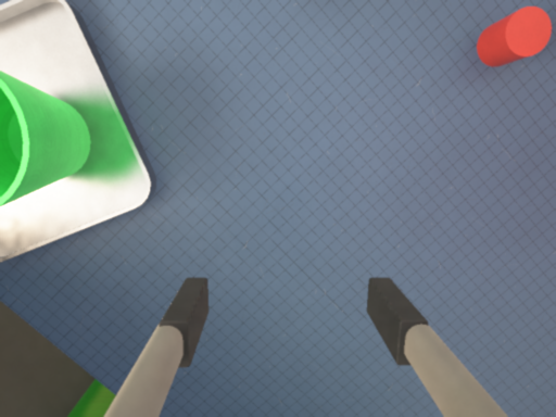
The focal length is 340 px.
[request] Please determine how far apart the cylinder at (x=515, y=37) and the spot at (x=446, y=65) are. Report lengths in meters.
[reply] 0.045 m
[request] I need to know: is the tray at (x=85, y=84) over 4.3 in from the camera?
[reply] yes
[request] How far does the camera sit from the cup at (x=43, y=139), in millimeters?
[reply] 191 mm
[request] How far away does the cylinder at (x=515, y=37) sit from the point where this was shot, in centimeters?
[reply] 23.0 cm
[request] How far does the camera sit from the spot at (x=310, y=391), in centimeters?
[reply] 31.0 cm
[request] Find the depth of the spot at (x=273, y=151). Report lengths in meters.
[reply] 0.270 m
